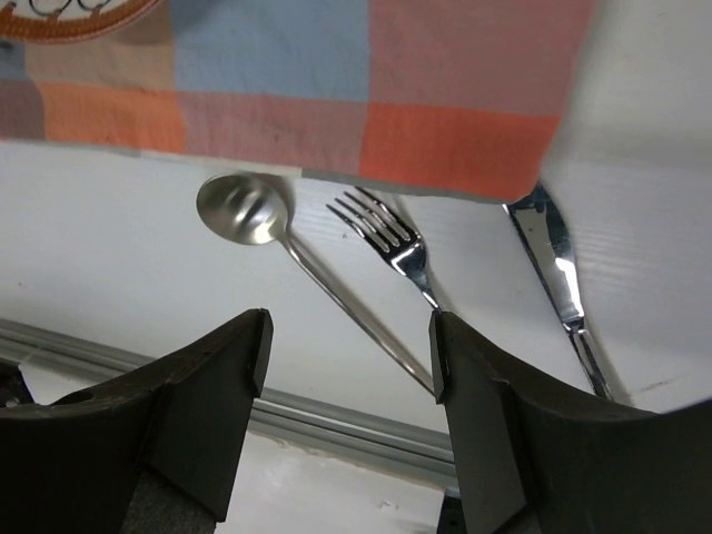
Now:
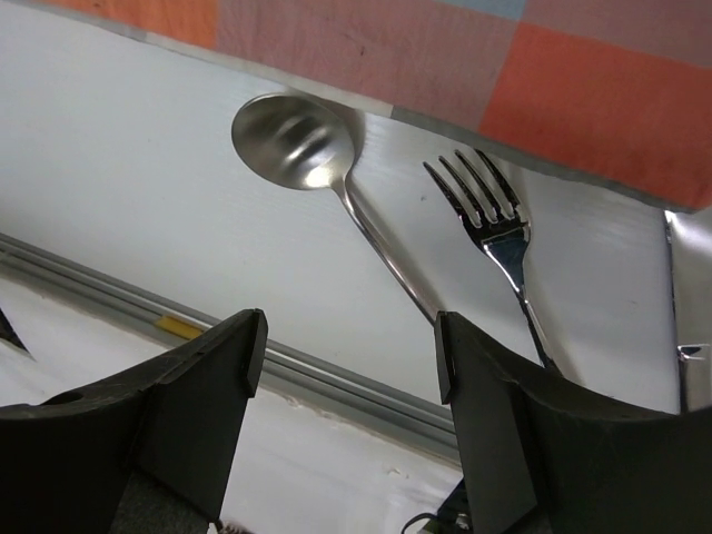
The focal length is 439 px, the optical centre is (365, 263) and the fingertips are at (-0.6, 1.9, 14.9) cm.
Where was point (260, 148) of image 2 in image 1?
[217, 216]
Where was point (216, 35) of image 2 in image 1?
[185, 144]
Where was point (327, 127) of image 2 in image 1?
[259, 191]
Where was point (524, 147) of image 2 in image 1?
[385, 181]
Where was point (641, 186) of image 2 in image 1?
[472, 190]
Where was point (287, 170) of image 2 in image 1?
[238, 229]
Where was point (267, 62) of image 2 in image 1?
[219, 156]
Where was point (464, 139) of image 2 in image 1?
[351, 182]
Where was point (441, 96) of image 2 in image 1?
[330, 157]
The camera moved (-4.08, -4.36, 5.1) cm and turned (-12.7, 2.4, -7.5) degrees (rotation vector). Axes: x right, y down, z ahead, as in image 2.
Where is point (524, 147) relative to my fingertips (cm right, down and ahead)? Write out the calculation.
Same point in image 1: (385, 181)
Lens distortion: small
With the camera's turn undone = (385, 181) rotated by (12.7, -2.4, 7.5) degrees = (385, 77)
Parallax in x = 385 - 524 = -139 px
Pixels from centre = 385 - 365 = 20 px
Depth = (focal length × move right - pixels from centre × move ahead) / parallax = (439 × (-4.08) - 20 × 5.1) / (-139) = (-1791.12 - 102) / (-139) = -1893.12 / (-139) = 13.6 cm
Right of the camera = (x - centre x) × depth / focal length = (524 - 365) × 13.6 / 439 = 4.9 cm
Down from the camera = (y - centre y) × depth / focal length = (147 - 263) × 13.6 / 439 = -3.6 cm
From the fingertips = (right, down, depth) - fingertips = (4.9, -3.6, 13.6) - (-0.6, 1.9, 14.9) = (5.5, -5.5, -1.3) cm
Would closing now pinch that exact spot? no
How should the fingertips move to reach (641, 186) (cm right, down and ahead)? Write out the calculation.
Same point in image 1: (472, 190)
Lens distortion: small
With the camera's turn undone = (472, 190) rotated by (12.7, -2.4, 7.5) degrees = (474, 101)
Parallax in x = 474 - 641 = -167 px
Pixels from centre = 474 - 365 = 109 px
Depth = (focal length × move right - pixels from centre × move ahead) / parallax = (439 × (-4.08) - 109 × 5.1) / (-167) = (-1791.12 - 555.9) / (-167) = -2347.02 / (-167) = 14.1 cm
Right of the camera = (x - centre x) × depth / focal length = (641 - 365) × 14.1 / 439 = 8.9 cm
Down from the camera = (y - centre y) × depth / focal length = (186 - 263) × 14.1 / 439 = -2.5 cm
From the fingertips = (right, down, depth) - fingertips = (8.9, -2.5, 14.1) - (-0.6, 1.9, 14.9) = (9.5, -4.4, -0.8) cm
Would closing now pinch that exact spot? no
